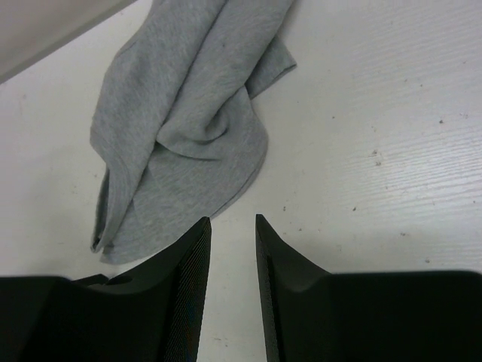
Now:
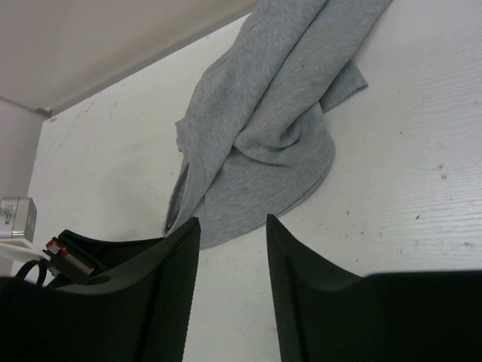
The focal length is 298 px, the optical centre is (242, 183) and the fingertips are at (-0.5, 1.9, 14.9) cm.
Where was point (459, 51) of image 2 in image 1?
[387, 24]
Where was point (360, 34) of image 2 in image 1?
[283, 5]
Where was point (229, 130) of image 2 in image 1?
[149, 124]
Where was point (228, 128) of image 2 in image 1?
[148, 122]
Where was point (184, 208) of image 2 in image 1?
[111, 216]
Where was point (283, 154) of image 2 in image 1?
[211, 147]
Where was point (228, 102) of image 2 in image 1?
[145, 92]
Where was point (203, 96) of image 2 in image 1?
[114, 87]
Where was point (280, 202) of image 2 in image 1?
[215, 200]
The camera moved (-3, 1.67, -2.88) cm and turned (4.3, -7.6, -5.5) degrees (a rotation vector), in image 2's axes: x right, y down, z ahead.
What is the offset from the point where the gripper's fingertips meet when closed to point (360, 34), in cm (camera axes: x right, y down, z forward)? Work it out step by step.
Match in image 1: (283, 5)
Lens distortion: small, but there's too little parallax to triangulate reliably
Depth by eye: about 26.9 cm
Right of the camera: about 10.8 cm
Down from the camera: about -13.7 cm
Offset = (right, down, depth) - fingertips = (10.8, -13.7, 26.9) - (-0.5, 1.9, 14.9) = (11.3, -15.6, 12.0) cm
Between the fingers? no
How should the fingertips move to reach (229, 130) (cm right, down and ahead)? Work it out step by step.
Match in image 1: (149, 124)
Lens distortion: small
With the camera's turn undone = (149, 124) rotated by (-4.3, 7.6, 5.5) degrees = (196, 142)
Disparity in x = 196 - 229 = -33 px
Pixels from centre = 196 - 242 = -46 px
Depth = (focal length * move right - pixels from centre * move ahead) / disparity = (298 * (-3) - (-46) * (-2.88)) / (-33) = (-894 - 132.48) / (-33) = -1026.48 / (-33) = 31.1 cm
Right of the camera = (x - centre x) * depth / focal length = (229 - 242) * 31.1 / 298 = -1.4 cm
Down from the camera = (y - centre y) * depth / focal length = (130 - 183) * 31.1 / 298 = -5.5 cm
Offset = (right, down, depth) - fingertips = (-1.4, -5.5, 31.1) - (-0.5, 1.9, 14.9) = (-0.9, -7.4, 16.2) cm
Between the fingers? no
